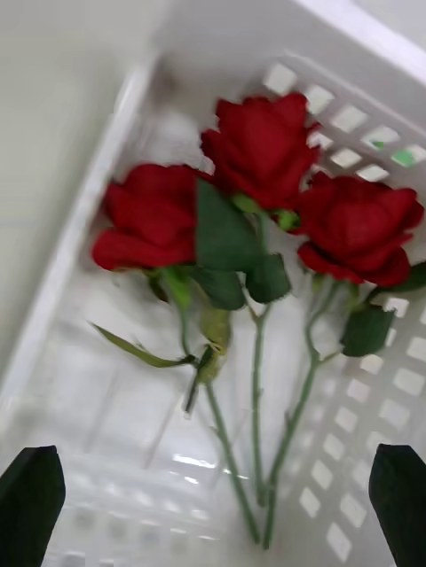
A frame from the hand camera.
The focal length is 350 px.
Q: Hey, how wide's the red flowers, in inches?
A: 2.4 inches
